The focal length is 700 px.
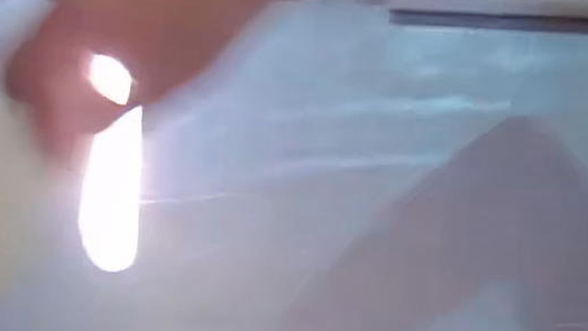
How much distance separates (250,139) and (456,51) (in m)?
0.180

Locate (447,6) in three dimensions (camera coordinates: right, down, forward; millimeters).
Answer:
(124, -128, 573)

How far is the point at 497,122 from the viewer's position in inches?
21.07

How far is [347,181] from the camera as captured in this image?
0.542 metres

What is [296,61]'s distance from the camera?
58.7 cm

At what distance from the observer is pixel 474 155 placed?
535mm

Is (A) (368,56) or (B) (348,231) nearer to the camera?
(B) (348,231)

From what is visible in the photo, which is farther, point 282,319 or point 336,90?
point 336,90

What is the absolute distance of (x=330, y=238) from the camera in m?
0.526

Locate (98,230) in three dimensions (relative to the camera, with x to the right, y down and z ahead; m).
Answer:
(-0.147, 0.050, 0.544)

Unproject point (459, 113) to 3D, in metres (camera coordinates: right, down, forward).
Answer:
(0.130, -0.040, 0.546)

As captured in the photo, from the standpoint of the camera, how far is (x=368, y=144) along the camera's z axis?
0.551 meters

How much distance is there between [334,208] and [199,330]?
0.135 metres

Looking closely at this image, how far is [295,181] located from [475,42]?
0.184 metres

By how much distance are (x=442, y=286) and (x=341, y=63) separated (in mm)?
201

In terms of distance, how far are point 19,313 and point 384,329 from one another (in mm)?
267

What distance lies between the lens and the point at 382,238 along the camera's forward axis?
1.716ft

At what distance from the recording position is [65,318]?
20.47 inches

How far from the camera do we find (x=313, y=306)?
506 millimetres

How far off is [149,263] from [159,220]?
0.034m
